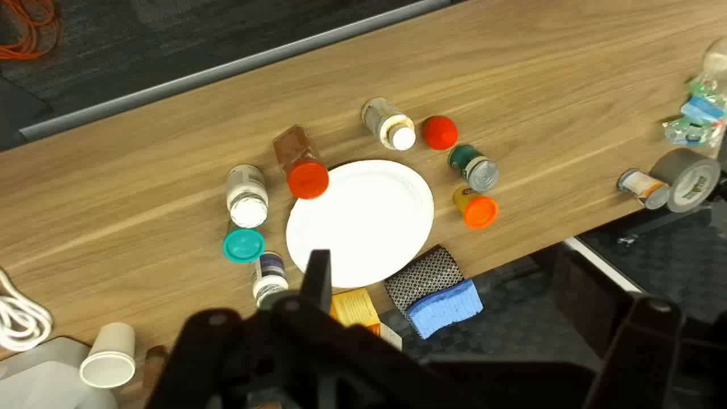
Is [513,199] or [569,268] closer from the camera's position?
[569,268]

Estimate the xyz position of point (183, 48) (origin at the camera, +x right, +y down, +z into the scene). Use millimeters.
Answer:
(-601, -526, 1378)

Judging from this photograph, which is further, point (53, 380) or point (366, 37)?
point (53, 380)

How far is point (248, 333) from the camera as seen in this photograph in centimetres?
11.0

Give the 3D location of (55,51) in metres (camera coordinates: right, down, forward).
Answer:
(-0.960, -0.481, 1.293)

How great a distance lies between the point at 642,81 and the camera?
62.4cm

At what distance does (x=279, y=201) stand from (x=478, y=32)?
33.5 centimetres

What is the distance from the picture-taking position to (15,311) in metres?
0.528

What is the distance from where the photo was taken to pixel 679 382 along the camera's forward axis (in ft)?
0.359

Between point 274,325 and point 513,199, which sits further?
point 513,199

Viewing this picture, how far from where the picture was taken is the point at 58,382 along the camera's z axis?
532 mm

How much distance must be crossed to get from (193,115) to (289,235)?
0.195 metres

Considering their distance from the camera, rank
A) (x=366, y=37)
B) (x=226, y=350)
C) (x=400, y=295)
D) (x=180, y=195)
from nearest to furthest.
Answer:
1. (x=226, y=350)
2. (x=366, y=37)
3. (x=180, y=195)
4. (x=400, y=295)

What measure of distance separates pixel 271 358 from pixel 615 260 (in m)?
0.767

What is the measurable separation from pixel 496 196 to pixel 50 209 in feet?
1.974

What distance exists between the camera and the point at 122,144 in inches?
18.52

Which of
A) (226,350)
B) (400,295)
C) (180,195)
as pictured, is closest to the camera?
(226,350)

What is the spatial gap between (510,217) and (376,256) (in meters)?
0.236

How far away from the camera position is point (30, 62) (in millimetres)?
1288

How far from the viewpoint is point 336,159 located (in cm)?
55.3

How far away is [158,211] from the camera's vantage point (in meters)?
0.522

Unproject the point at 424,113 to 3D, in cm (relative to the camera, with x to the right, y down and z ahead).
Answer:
(7.9, -12.5, 55.5)

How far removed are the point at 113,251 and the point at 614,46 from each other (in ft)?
2.386
